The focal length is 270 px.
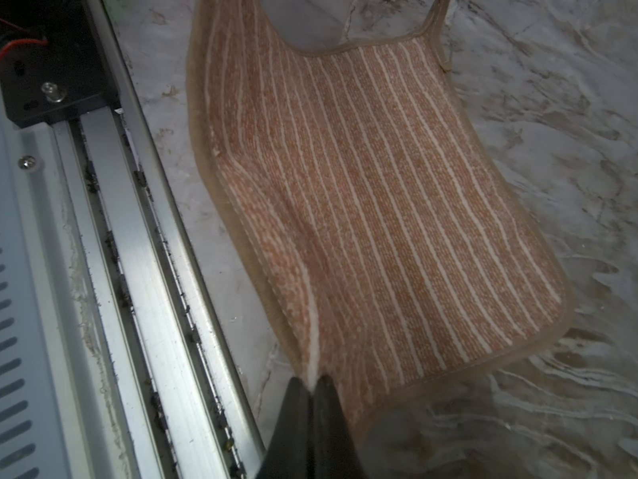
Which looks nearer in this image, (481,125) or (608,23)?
(481,125)

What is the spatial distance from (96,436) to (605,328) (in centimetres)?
31.0

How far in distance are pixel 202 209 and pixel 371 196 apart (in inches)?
4.63

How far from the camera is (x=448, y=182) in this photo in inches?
7.91

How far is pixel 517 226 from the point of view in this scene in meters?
0.196

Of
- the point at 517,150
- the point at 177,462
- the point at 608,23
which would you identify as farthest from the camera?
the point at 608,23

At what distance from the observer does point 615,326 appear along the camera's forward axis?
0.597 feet

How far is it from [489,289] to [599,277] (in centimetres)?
8.3

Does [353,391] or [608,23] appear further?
[608,23]

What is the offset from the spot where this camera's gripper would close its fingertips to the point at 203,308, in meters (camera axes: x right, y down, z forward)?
(-0.069, -0.011, 0.067)

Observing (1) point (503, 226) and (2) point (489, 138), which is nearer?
(1) point (503, 226)

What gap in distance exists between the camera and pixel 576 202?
20.8 centimetres

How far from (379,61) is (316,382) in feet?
0.785

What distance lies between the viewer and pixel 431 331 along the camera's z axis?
0.169m

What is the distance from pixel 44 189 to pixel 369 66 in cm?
25.5

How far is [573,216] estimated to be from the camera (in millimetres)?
204

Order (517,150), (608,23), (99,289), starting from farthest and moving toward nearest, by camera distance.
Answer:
(608,23)
(517,150)
(99,289)

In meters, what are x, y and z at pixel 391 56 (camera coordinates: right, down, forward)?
(0.062, -0.149, 0.234)

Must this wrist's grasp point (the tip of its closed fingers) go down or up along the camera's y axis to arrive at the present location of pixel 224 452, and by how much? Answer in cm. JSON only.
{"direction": "down", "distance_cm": 5.6}

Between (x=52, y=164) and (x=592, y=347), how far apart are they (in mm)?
374

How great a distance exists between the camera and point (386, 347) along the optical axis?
16.4 centimetres

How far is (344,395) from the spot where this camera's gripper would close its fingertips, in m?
0.055

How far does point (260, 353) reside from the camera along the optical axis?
0.158 metres

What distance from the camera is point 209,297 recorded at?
0.165 meters

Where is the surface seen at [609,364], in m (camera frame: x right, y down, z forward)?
(0.183, 0.073, 0.174)

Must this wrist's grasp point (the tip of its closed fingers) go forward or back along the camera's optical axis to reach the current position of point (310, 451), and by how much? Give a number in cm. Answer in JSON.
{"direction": "back", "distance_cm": 3.1}

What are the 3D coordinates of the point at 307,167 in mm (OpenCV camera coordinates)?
(-9, -48, 191)
